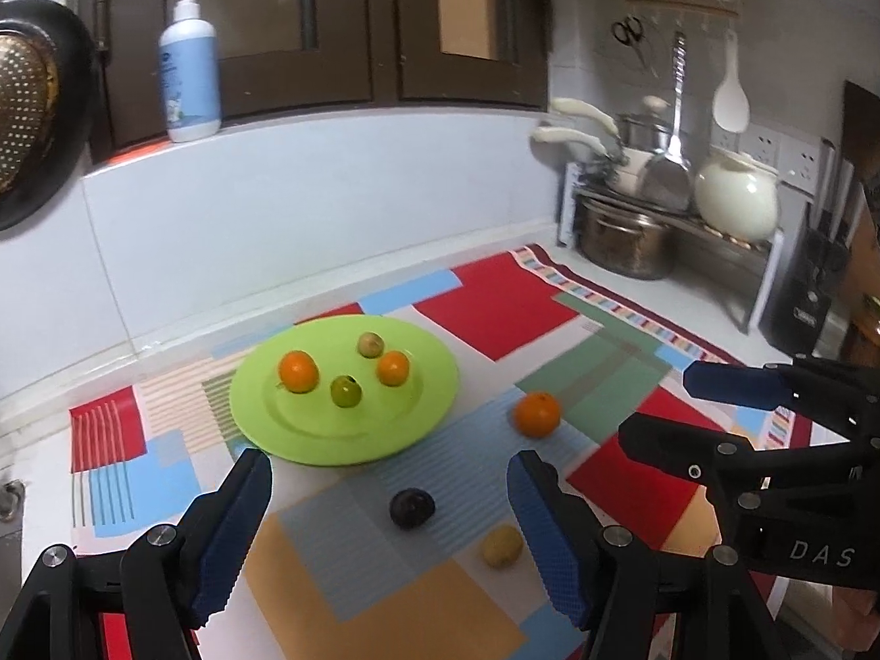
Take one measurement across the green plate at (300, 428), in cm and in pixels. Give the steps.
Physical size ≈ 21.5 cm
Edge pixels: (229, 400), (458, 379)
Apparent size = sqrt((458 - 229)^2 + (400 - 379)^2) = 230 px
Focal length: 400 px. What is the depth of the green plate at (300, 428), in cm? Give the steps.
Distance from the camera = focal length * physical size / apparent size = 400 * 21.5 / 230 = 37.4 cm
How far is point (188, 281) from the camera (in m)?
0.392
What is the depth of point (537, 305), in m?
0.519
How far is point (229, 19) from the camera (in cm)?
32.9
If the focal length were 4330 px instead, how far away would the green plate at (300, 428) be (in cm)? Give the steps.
Distance from the camera = focal length * physical size / apparent size = 4330 * 21.5 / 230 = 404.8 cm
